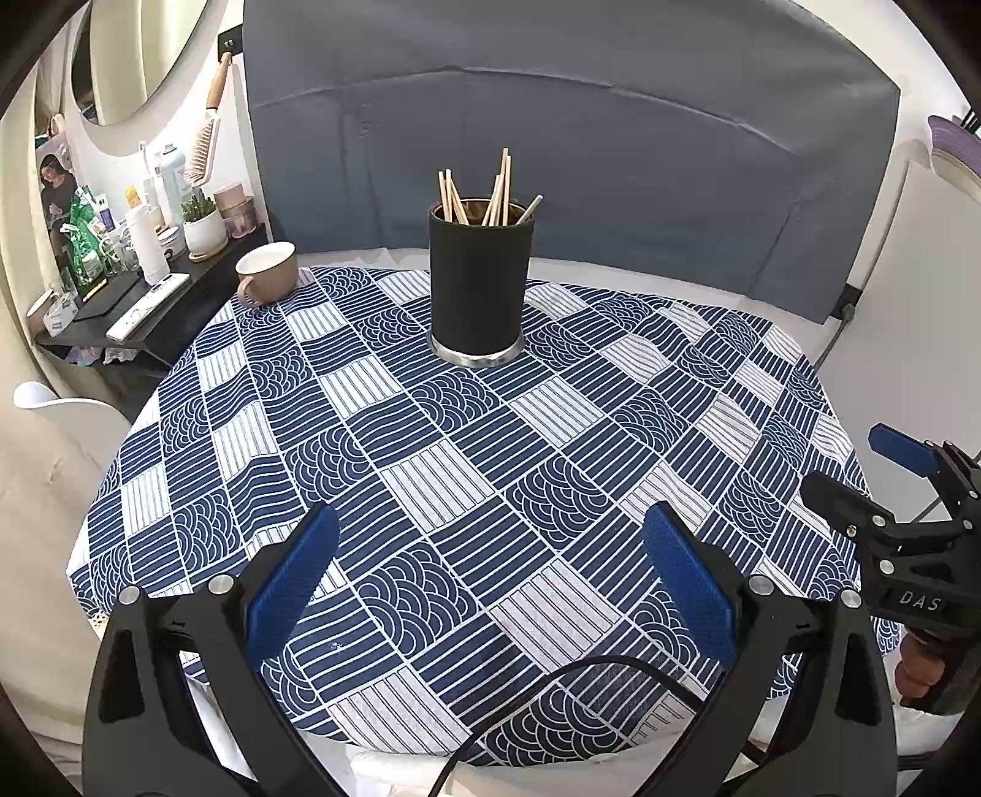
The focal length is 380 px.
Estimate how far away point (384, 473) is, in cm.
32.2
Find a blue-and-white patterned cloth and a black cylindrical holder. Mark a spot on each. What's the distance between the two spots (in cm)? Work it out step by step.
Blue-and-white patterned cloth: pixel (430, 466), depth ≈ 33.2 cm
Black cylindrical holder: pixel (479, 289), depth ≈ 36.0 cm
Difference in the image plane ≈ 17.4 cm
Depth difference = 36.0 - 33.2 = 2.8 cm
Straight-line distance = √(difference in the image plane² + depth difference²) = √(17.4² + 2.8²) = 17.6 cm
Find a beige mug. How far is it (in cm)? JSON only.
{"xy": [267, 273], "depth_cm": 45.1}
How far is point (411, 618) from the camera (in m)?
0.240
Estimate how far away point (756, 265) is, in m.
0.535
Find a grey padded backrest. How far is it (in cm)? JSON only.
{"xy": [583, 135], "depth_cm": 43.6}
